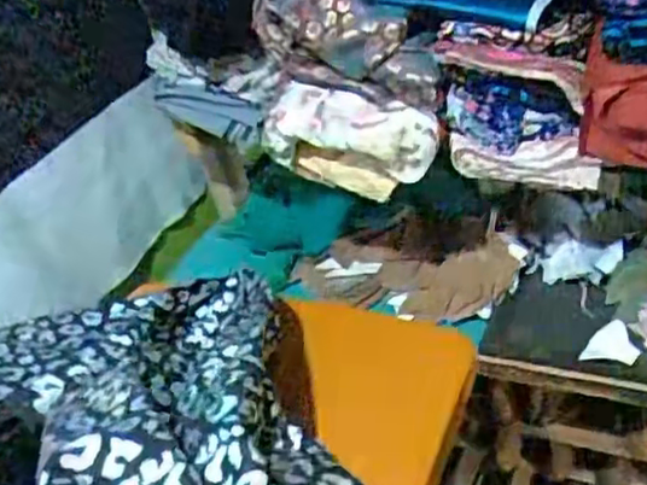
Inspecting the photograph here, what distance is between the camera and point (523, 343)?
0.973 meters

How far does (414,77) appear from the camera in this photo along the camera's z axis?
0.871 metres

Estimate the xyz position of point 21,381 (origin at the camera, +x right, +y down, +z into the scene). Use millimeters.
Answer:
(-306, 143, 851)

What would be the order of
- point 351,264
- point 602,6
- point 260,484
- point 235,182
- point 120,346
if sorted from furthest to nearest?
point 235,182
point 351,264
point 120,346
point 602,6
point 260,484

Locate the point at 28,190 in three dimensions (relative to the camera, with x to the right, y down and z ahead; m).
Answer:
(-0.435, -0.079, 1.238)

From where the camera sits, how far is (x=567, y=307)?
0.996 metres

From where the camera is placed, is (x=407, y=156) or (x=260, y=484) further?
(x=407, y=156)

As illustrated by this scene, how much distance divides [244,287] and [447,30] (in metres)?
0.378

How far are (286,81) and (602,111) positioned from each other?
37.6cm

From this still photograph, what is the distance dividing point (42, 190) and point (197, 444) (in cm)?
72.3

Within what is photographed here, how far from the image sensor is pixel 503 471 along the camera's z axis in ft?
4.363

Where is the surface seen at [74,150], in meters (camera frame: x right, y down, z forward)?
(-0.363, -0.137, 1.214)

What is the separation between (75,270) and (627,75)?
976 millimetres

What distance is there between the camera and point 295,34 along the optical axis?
89.5 cm

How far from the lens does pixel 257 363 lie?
71.6cm

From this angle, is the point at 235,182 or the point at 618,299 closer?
the point at 618,299

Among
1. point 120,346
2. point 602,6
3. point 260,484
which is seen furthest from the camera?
point 120,346

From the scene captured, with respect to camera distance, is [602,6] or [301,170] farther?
[301,170]

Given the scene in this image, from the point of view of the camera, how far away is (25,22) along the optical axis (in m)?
1.077

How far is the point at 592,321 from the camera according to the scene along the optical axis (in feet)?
3.181

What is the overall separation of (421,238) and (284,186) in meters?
0.308

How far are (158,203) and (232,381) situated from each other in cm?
69.1

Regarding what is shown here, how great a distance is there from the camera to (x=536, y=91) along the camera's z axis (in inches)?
32.72
